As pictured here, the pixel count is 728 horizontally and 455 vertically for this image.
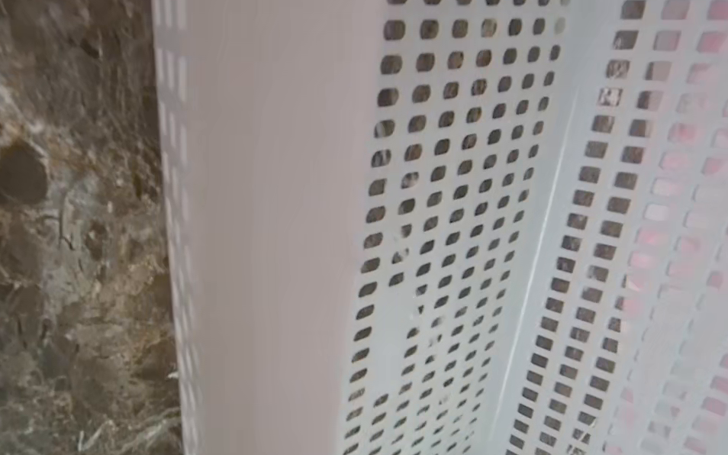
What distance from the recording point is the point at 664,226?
258 millimetres

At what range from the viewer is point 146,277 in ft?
0.505

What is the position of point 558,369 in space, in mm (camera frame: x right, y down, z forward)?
(100, 72, 293)

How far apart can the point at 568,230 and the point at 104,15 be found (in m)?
0.231

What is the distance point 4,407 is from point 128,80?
0.097 m

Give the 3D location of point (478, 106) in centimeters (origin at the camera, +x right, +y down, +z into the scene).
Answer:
(4.3, -4.4, 22.4)

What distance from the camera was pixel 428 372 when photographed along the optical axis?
0.258m

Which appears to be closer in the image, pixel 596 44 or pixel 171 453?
pixel 171 453

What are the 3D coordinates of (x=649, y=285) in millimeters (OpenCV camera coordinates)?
(126, 26, 265)

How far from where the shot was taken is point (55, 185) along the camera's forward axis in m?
0.129

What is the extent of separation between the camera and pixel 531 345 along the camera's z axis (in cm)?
30.0

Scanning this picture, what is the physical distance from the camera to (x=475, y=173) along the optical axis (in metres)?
0.236

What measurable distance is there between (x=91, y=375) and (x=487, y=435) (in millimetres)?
242

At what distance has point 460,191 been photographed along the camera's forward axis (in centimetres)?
23.7

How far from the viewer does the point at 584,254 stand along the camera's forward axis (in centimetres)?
27.7

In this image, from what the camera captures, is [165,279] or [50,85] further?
[165,279]

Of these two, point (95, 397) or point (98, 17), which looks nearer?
point (98, 17)

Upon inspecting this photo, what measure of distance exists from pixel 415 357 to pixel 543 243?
9.2 cm

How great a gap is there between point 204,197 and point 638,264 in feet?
0.819

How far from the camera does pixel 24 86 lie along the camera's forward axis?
119 mm

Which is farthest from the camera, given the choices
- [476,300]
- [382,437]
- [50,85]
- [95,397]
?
[476,300]

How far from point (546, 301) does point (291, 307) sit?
0.829ft

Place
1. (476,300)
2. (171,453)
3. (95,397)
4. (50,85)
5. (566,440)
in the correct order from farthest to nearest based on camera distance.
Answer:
(566,440) → (476,300) → (171,453) → (95,397) → (50,85)
